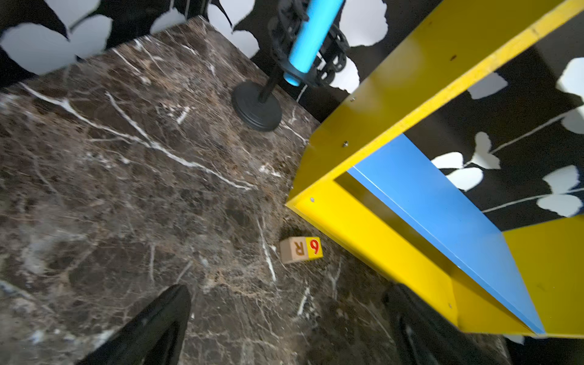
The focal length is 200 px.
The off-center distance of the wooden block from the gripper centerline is 0.7 inches to the right.
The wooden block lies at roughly 11.6 inches from the camera.
